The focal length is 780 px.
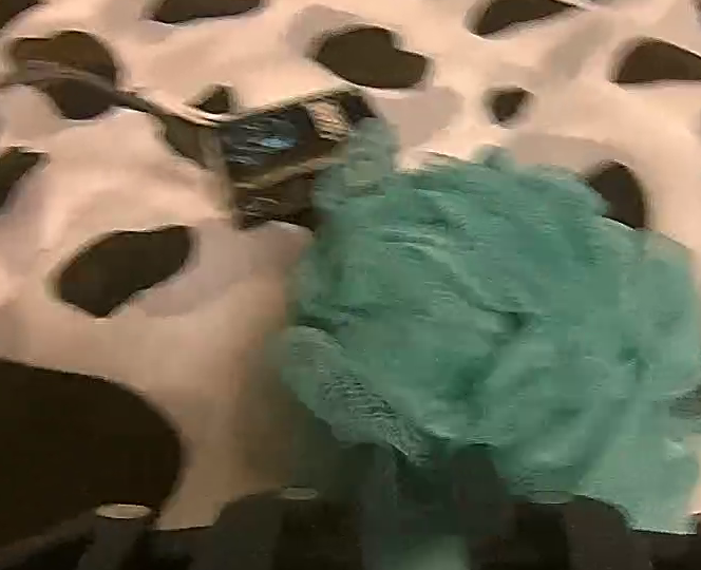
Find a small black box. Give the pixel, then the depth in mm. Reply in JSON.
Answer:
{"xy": [276, 151], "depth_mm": 318}

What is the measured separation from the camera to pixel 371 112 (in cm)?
32.9

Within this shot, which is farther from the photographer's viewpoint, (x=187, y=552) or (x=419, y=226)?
(x=419, y=226)

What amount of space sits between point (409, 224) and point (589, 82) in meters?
0.250

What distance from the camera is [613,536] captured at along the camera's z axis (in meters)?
0.080

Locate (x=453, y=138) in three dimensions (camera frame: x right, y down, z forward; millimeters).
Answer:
(46, -66, 350)

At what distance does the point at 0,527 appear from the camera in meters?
0.243

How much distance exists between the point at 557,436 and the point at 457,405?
19 millimetres

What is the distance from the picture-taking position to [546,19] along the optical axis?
1.305 ft

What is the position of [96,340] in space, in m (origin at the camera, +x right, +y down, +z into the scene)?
(-0.097, 0.021, 0.293)

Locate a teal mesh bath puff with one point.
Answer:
(495, 308)

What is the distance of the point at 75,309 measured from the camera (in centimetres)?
30.3

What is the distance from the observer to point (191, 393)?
0.895 ft

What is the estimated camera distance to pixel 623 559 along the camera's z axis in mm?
75

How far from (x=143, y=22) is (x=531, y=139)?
232mm

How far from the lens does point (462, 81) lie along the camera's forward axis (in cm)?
37.7

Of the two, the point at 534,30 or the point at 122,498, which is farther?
the point at 534,30

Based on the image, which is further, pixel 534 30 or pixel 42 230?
pixel 534 30

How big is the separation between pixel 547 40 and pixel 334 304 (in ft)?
0.969
